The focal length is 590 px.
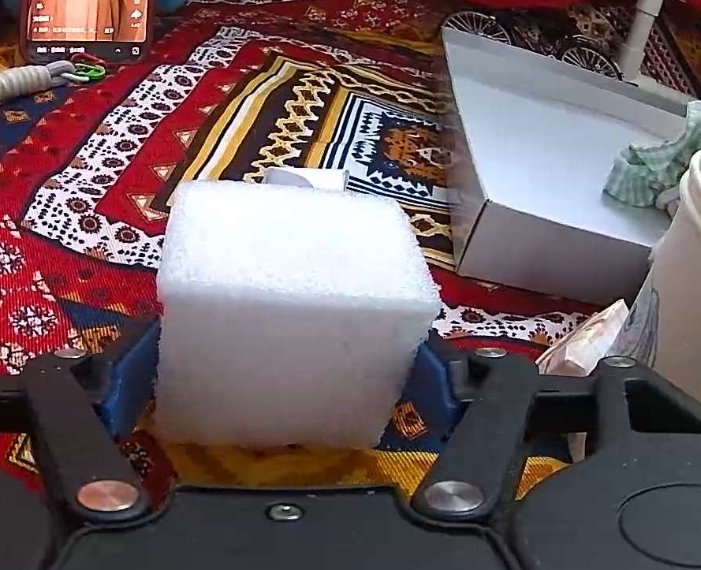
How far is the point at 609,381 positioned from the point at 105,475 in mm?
79

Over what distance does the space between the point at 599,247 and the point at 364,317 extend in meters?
0.135

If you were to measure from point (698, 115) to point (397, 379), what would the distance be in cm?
25.1

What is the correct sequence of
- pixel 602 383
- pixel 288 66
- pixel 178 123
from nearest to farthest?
pixel 602 383, pixel 178 123, pixel 288 66

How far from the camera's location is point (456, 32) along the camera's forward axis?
37.6 cm

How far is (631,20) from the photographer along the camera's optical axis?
19.84 inches

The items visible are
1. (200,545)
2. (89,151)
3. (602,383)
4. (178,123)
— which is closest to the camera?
(200,545)

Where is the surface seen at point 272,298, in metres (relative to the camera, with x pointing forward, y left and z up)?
(0.116, 0.015, -0.003)

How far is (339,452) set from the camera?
0.157 meters

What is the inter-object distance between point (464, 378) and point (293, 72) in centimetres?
28.8

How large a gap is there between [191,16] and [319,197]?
324mm

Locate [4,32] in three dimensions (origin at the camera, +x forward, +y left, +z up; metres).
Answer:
(0.278, 0.203, 0.143)

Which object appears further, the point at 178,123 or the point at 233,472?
the point at 178,123

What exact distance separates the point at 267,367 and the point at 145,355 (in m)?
0.026

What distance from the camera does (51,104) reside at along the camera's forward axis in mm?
250

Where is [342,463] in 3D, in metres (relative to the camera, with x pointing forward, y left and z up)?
(0.155, 0.001, -0.049)

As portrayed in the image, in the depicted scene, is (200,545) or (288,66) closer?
(200,545)

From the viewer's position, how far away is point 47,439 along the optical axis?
0.071 metres

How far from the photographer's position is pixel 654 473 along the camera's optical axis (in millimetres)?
66

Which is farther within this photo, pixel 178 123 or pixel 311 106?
pixel 311 106

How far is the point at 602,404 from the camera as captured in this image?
0.088 metres

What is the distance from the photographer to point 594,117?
1.299 feet

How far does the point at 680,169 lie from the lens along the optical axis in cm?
28.7
